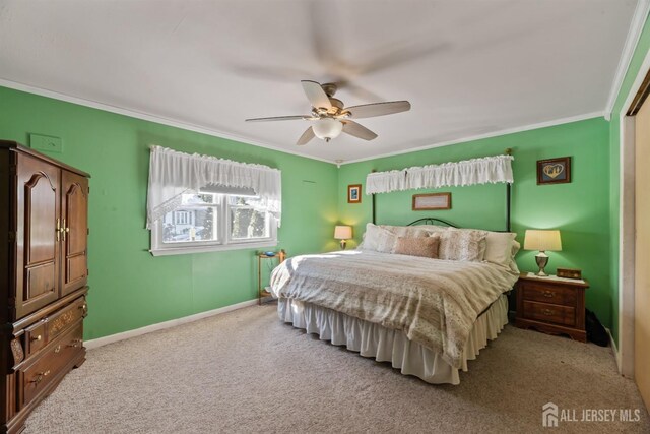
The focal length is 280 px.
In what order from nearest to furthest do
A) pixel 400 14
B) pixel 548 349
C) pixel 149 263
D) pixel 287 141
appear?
pixel 400 14
pixel 548 349
pixel 149 263
pixel 287 141

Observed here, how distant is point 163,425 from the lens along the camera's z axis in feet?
5.80

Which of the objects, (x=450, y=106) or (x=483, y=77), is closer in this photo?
(x=483, y=77)

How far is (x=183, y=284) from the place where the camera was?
3.52 metres

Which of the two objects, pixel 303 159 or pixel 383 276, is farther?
pixel 303 159

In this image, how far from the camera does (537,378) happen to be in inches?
87.6

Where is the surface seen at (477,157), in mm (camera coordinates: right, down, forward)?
(2168, -850, 4004)

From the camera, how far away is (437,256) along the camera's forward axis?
3.59 metres

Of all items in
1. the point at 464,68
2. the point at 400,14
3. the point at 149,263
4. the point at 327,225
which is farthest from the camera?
the point at 327,225

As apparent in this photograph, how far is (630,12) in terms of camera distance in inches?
64.1

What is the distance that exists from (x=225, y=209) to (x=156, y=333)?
171cm

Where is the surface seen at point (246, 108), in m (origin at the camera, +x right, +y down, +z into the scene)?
(-0.84, -1.16, 3.02)

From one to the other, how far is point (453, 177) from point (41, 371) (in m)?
4.69

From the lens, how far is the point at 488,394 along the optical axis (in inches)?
80.0

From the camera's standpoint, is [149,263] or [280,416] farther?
[149,263]

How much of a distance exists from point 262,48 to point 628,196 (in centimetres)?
300

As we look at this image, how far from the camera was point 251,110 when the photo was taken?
307 cm

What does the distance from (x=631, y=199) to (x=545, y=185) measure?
1329 millimetres

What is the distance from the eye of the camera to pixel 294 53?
6.63 ft

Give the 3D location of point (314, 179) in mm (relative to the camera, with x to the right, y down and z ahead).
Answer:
(-197, -694, 5211)

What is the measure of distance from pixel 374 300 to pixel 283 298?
1381 millimetres

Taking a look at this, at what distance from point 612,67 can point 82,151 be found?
4722mm

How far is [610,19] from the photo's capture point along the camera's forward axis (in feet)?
5.56
